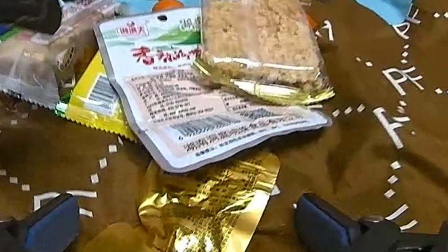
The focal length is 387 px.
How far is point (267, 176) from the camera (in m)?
0.172
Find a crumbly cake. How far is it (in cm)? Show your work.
Position in the image: (257, 39)
Endpoints: (201, 35), (320, 52)
Apparent size = sqrt((320 - 201)^2 + (52 - 35)^2) = 120 px
Actual size: about 7.6 cm
Distance from the camera = focal length * actual size / apparent size = 387 * 7.6 / 120 = 24.5 cm
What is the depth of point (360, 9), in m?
0.318
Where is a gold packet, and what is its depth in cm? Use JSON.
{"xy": [199, 226], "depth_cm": 15.4}
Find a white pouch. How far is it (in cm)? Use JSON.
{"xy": [199, 91], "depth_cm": 22.1}
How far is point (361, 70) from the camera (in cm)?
23.3
